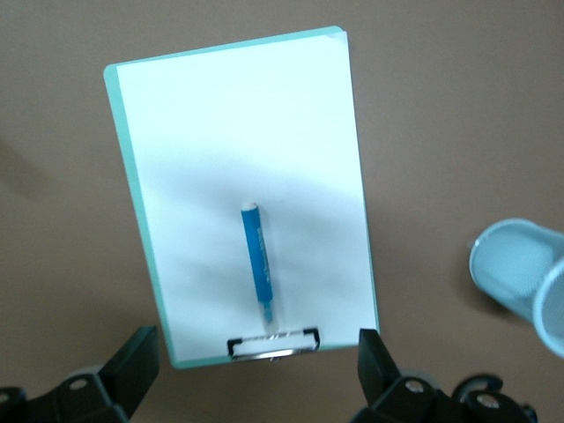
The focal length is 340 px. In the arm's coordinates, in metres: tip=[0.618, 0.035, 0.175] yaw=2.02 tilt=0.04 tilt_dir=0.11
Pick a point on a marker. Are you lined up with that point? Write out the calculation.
Marker: at (257, 265)
Where the gripper would land: (273, 247)
Gap right in the picture ≈ -0.015 m
Gap up in the picture ≈ -0.015 m
Picture right, in the arm's axes = (cos(yaw), sin(yaw)) = (cos(2.02), sin(2.02)) = (-0.434, 0.901)
Picture up, in the arm's axes = (-sin(yaw), cos(yaw)) = (-0.901, -0.434)
Move = gap right × picture right + gap up × picture up = -0.015 × (-0.434, 0.901) + (-0.015) × (-0.901, -0.434) = (0.020, -0.007) m
Goal = tip + move = (0.618, 0.035) + (0.020, -0.007) = (0.638, 0.028) m
Length of the move = √(0.020² + (-0.007)²) = 0.021 m
Lined up (within 0.02 m)? 0.021 ≥ 0.02, so no
